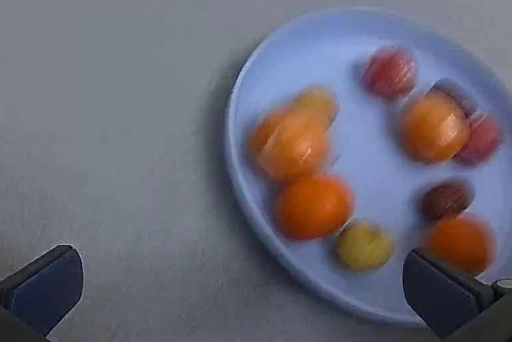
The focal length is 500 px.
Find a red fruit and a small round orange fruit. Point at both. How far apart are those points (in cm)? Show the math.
Red fruit: at (392, 66), depth ≈ 28.9 cm
Small round orange fruit: at (433, 126), depth ≈ 26.5 cm
Offset in the image plane ≈ 4.0 cm
Depth offset = 28.9 - 26.5 = 2.4 cm
Total distance = sqrt(offset in the image plane^2 + depth offset^2) = sqrt(4.0^2 + 2.4^2) = 4.7 cm
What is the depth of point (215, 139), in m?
0.267
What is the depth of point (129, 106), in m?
0.270
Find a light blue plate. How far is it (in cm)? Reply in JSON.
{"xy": [325, 47], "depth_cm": 30.6}
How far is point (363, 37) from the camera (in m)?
0.314
